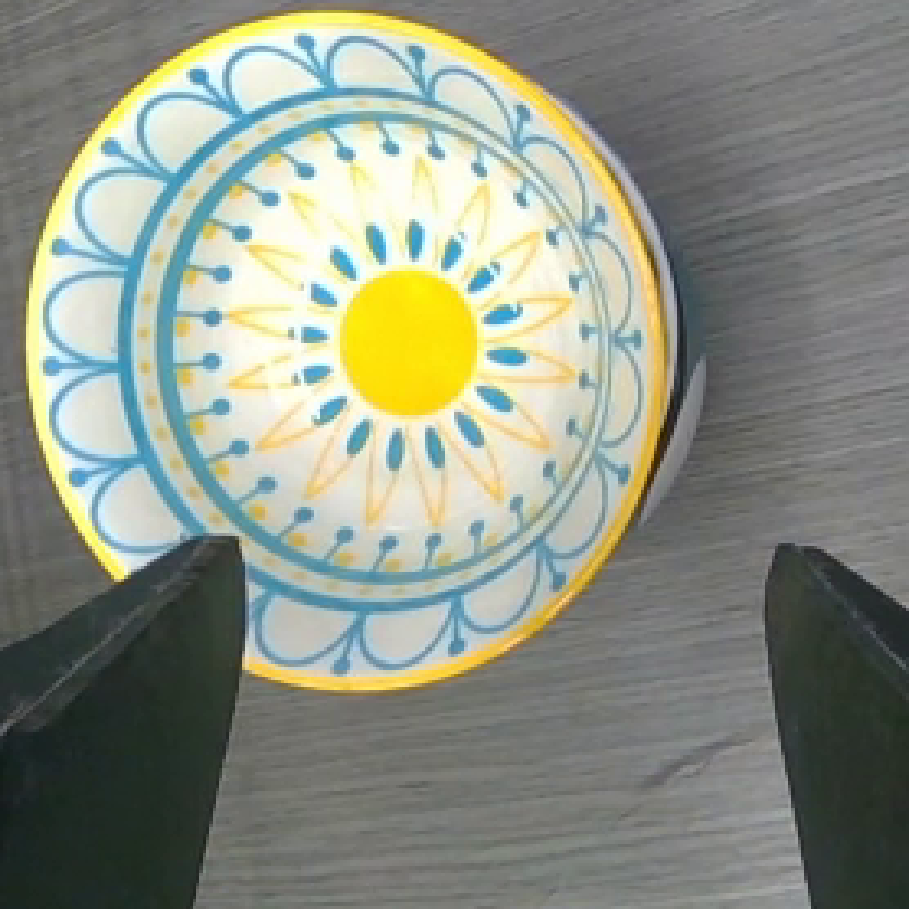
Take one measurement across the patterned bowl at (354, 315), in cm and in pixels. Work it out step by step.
True size ≈ 12.2 cm
Opposite edges: (79, 158), (618, 534)
Apparent size = √((618 - 79)² + (534 - 158)²) = 657 px
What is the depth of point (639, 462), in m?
0.217
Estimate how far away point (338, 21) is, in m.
0.224
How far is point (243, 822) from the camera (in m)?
0.363
